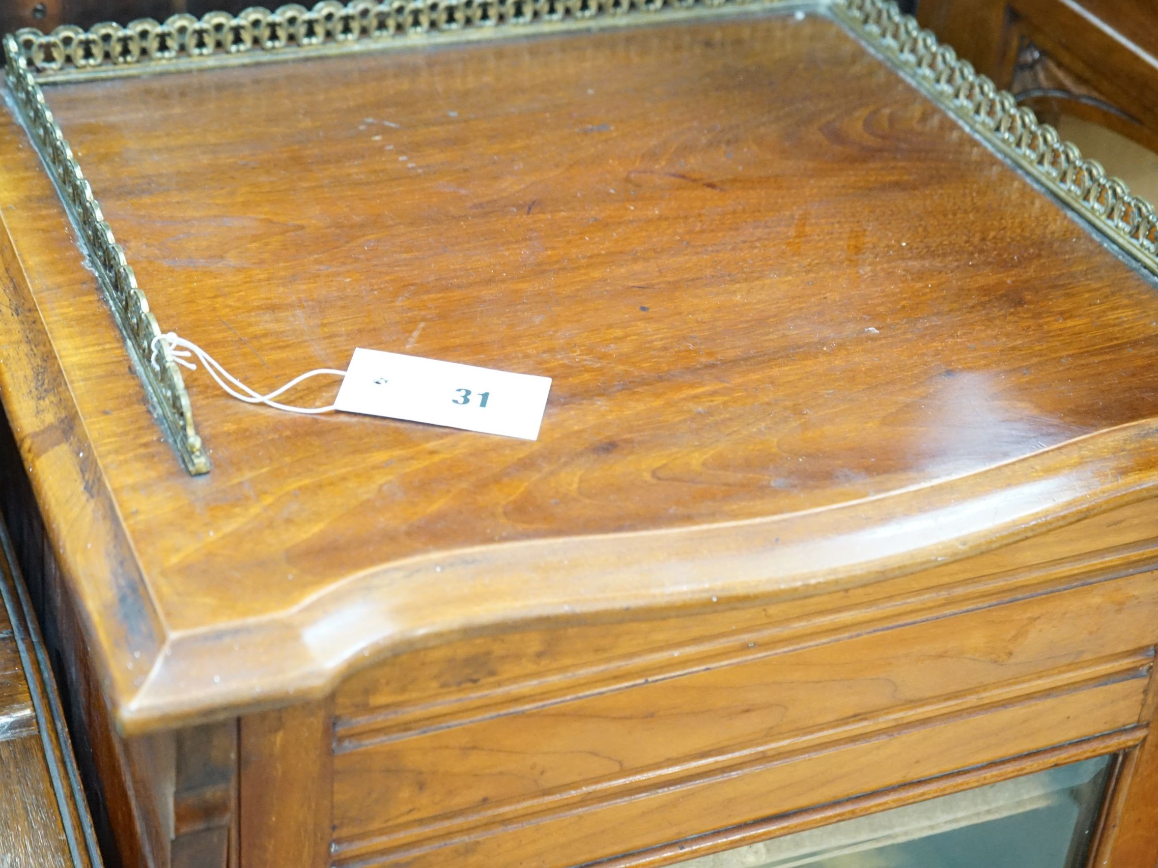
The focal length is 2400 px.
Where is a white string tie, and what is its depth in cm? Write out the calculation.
Position in the image: (230, 381)
Endpoints: (149, 345), (334, 409)
Apparent size = √((334 - 149)² + (409 - 345)²) = 196 px
True size ≈ 6.7 cm
Depth = focal length × true size / apparent size = 2400 × 6.7 / 196 = 82.0 cm
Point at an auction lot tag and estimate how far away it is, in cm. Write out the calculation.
Position in the image: (444, 394)
Endpoints: (344, 380), (544, 407)
Apparent size = √((544 - 344)² + (407 - 380)²) = 202 px
True size ≈ 6.9 cm
Depth = focal length × true size / apparent size = 2400 × 6.9 / 202 = 82.0 cm
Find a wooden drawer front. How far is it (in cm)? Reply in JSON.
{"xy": [720, 633], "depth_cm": 79.8}
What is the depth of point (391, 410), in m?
0.811
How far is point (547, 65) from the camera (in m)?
1.041
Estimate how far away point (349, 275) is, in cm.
87.9
